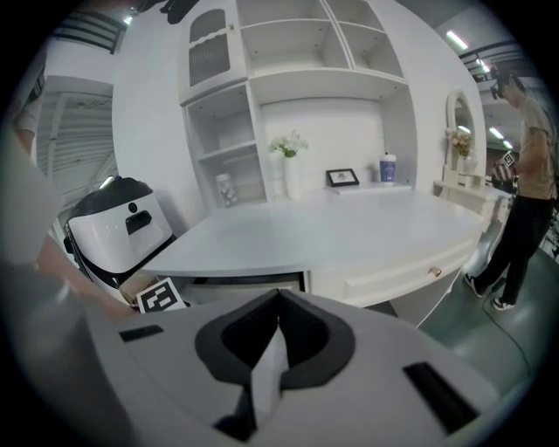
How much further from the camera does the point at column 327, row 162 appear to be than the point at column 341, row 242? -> Approx. 450 millimetres
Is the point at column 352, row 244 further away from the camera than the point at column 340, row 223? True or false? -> False
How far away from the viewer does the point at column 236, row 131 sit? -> Approx. 612 millimetres
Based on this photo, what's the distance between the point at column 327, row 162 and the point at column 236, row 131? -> Approx. 529 millimetres
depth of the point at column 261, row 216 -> Approx. 407 millimetres
